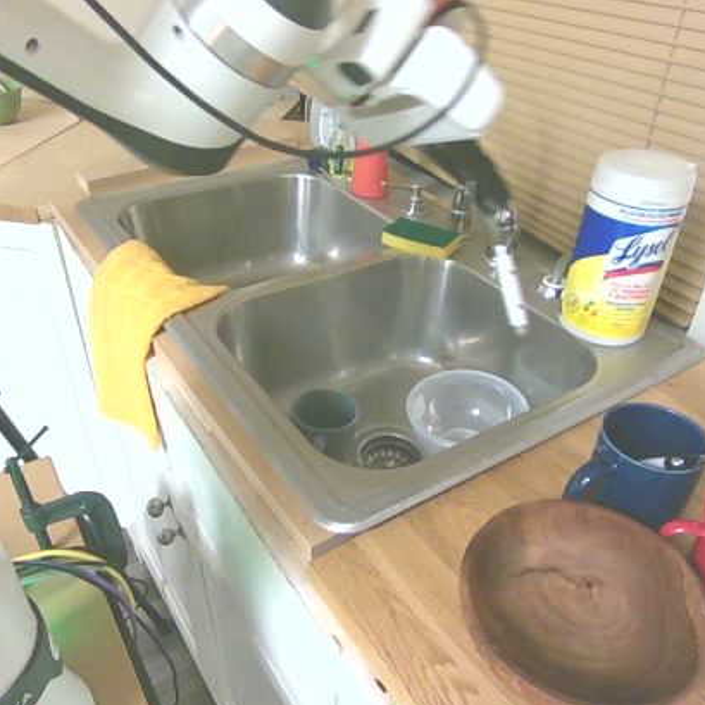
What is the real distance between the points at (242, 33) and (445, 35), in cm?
15.1
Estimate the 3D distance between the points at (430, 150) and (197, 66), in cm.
24.5
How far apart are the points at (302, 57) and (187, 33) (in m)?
0.073
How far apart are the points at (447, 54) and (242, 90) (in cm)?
15.0
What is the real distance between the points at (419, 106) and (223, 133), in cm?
15.4
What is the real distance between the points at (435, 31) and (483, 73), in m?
0.045
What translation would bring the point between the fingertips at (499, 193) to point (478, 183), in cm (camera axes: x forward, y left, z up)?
-2.4, 2.5, 0.3
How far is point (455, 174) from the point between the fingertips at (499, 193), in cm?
4.6
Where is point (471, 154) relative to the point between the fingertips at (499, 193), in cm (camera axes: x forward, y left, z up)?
-3.9, 3.4, 2.4
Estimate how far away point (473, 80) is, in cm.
47.8
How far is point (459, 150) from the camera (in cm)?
57.5
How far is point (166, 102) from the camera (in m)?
0.436
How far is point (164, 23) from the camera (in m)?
0.423
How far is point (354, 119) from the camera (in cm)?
61.7
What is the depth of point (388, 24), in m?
0.464
